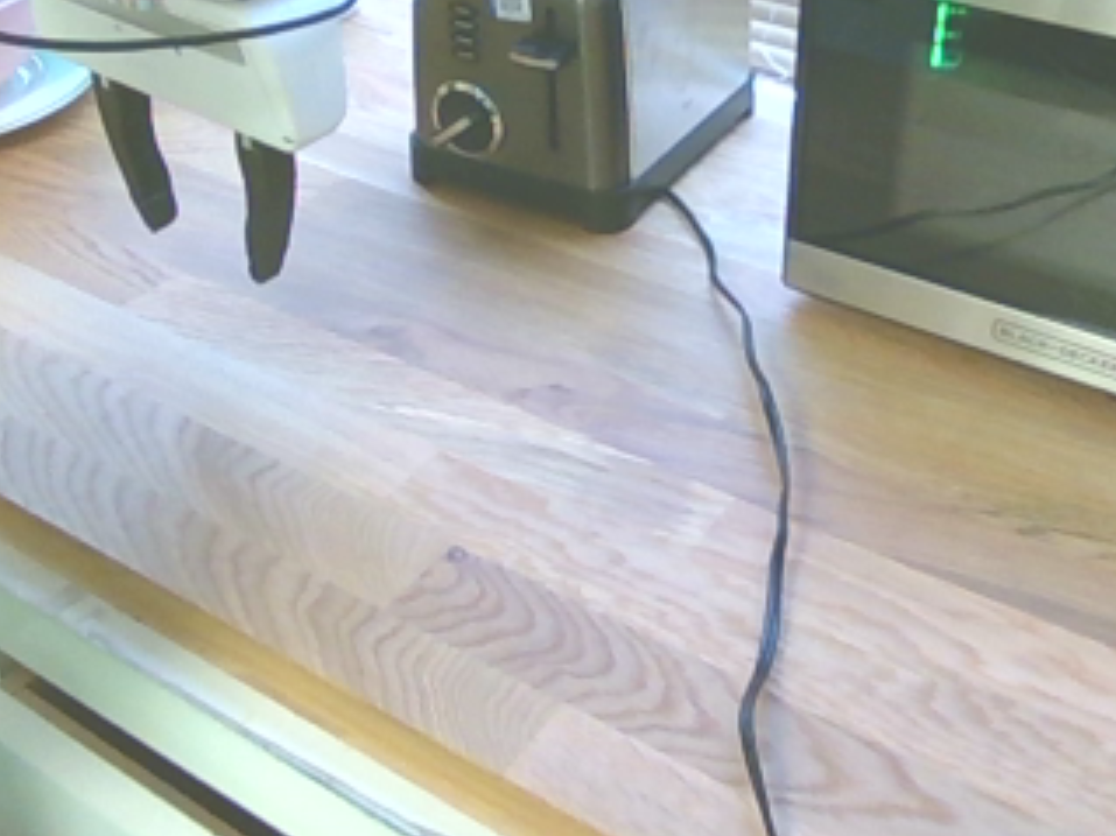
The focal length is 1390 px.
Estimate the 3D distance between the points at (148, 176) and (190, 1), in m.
0.161
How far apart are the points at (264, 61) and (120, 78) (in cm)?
12.8
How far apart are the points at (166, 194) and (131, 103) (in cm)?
6.1
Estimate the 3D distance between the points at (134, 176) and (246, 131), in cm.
11.5
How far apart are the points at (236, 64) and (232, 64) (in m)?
0.003
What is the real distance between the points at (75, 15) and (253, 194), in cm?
13.0
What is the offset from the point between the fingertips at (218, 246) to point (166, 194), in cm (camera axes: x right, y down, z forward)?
-3.2, -2.9, 1.1
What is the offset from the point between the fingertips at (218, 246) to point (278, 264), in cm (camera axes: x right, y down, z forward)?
4.0, 0.9, -2.7
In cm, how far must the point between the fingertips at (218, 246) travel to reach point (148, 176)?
5.3
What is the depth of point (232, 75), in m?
0.650
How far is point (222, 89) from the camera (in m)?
0.659
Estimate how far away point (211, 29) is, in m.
0.648
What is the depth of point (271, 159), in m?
0.685
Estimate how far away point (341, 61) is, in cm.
65.0
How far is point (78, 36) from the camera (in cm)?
71.0
